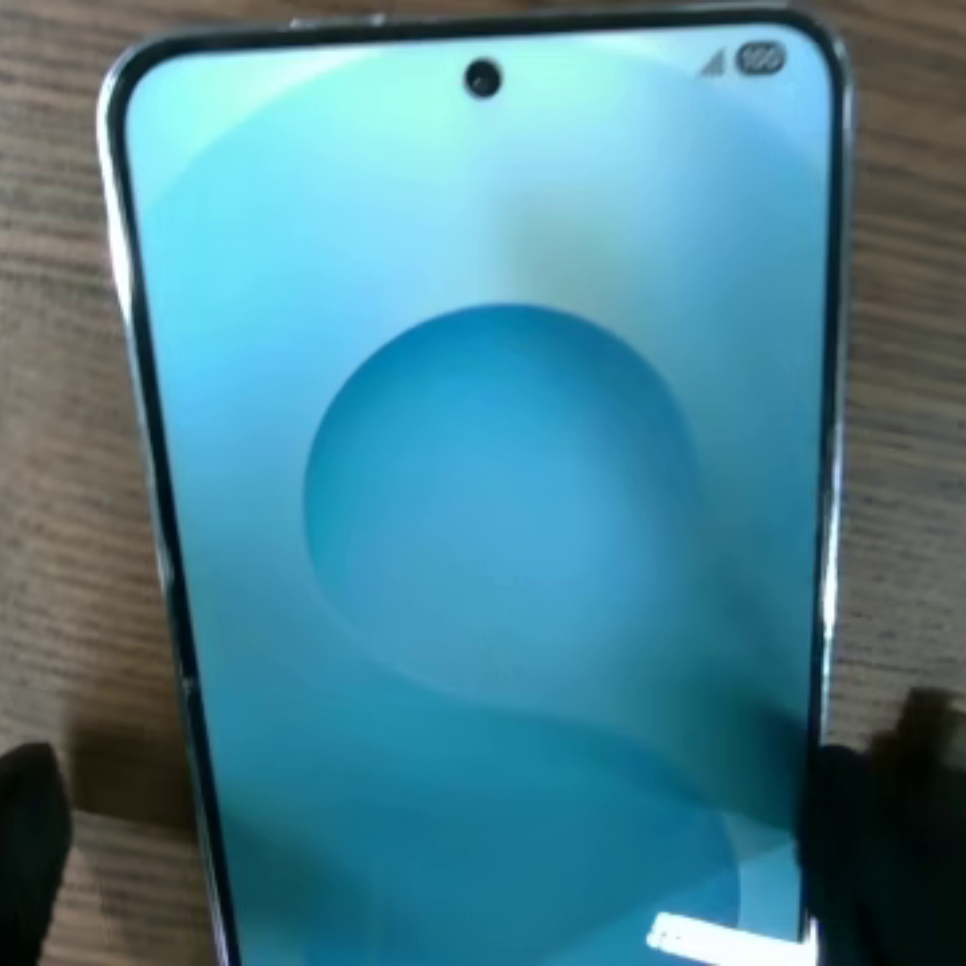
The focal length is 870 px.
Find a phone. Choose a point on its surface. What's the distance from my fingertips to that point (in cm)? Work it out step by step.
Where the fingertips would meet: pixel (435, 794), depth ≈ 9.5 cm
Phone: pixel (481, 232), depth ≈ 8.1 cm
Forward = object depth − fingertip depth = 8.1 − 9.5 = -1.4 cm
Right of the fingertips ≈ 0.4 cm
Down from the fingertips ≈ -5.7 cm
Straight-line distance = √(forward² + right² + down²) = √((-1.4)² + 0.4² + (-5.7)²) = 5.9 cm
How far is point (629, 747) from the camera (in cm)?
9.3
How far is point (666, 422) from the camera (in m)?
0.086
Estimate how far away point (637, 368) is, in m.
0.084
